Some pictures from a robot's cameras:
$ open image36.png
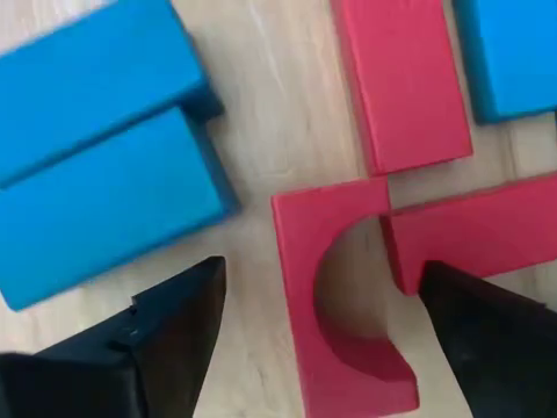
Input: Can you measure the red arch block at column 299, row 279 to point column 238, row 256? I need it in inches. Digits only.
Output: 1.1
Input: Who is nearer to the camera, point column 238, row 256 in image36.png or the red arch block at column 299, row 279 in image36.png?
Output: red arch block at column 299, row 279 in image36.png
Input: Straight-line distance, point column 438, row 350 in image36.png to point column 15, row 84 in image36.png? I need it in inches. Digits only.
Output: 5.1
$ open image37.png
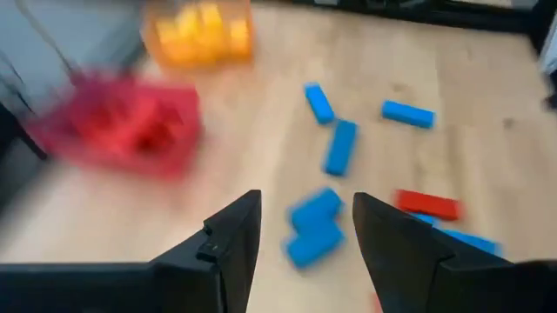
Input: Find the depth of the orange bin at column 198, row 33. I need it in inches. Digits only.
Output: 19.3
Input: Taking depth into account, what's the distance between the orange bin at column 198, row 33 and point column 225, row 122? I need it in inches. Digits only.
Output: 7.1
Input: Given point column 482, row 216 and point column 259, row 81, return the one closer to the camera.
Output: point column 482, row 216
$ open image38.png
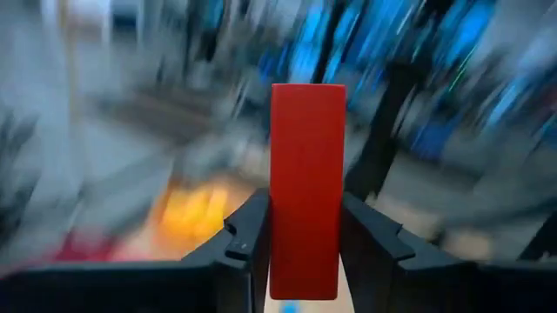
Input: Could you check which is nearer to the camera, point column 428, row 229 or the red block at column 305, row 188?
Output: red block at column 305, row 188
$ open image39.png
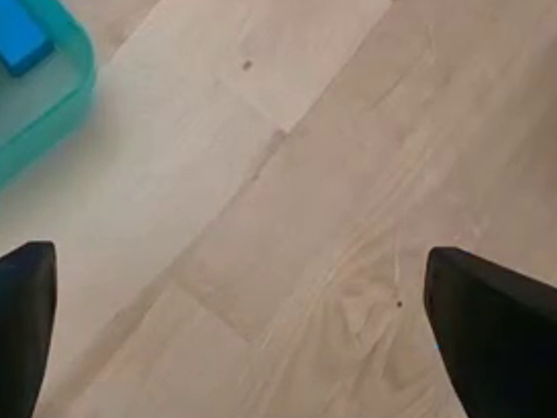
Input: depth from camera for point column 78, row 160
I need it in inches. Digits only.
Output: 12.4
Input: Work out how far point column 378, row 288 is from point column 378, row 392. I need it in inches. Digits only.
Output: 1.9
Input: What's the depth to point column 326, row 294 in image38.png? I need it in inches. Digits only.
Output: 3.7
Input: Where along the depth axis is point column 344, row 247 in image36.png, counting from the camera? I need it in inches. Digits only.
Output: 4.4
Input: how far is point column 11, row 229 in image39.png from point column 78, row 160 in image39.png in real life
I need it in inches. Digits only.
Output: 1.8
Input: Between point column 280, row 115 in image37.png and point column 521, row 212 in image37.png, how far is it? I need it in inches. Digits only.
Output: 13.7
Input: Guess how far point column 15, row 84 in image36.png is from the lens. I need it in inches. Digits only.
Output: 3.3
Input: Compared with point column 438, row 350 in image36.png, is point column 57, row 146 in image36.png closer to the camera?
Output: yep
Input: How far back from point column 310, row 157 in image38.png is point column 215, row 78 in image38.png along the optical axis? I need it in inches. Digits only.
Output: 123.3
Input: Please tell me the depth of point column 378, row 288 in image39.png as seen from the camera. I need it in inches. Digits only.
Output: 13.0
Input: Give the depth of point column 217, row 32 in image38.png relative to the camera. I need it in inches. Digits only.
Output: 122.3
